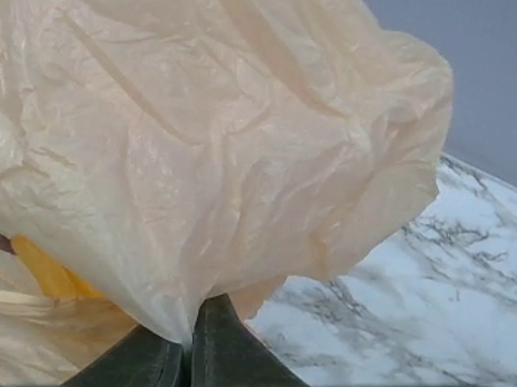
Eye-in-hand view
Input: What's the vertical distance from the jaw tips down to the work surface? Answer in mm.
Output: 340 mm
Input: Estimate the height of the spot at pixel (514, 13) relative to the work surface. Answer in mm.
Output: 174 mm
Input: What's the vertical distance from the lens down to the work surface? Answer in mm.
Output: 471 mm
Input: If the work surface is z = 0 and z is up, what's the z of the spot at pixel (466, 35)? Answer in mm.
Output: 137 mm
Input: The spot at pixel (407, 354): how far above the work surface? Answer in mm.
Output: 0 mm
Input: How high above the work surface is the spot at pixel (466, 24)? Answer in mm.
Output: 147 mm
